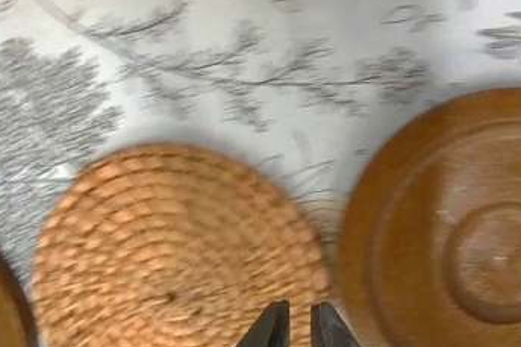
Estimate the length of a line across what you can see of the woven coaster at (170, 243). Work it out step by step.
Actual size ≈ 10.4 cm
Opposite edges: (35, 297), (320, 250)
Size in the image = sqrt((320 - 35)^2 + (297 - 250)^2) = 289 px
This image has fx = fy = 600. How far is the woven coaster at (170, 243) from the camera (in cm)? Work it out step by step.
Distance = focal length * actual size / size in the image = 600 * 10.4 / 289 = 21.6 cm
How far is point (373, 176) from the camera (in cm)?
18.7
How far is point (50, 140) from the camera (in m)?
0.204
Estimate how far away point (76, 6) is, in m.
0.193
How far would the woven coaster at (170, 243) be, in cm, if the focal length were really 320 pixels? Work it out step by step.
Distance = focal length * actual size / size in the image = 320 * 10.4 / 289 = 11.5 cm
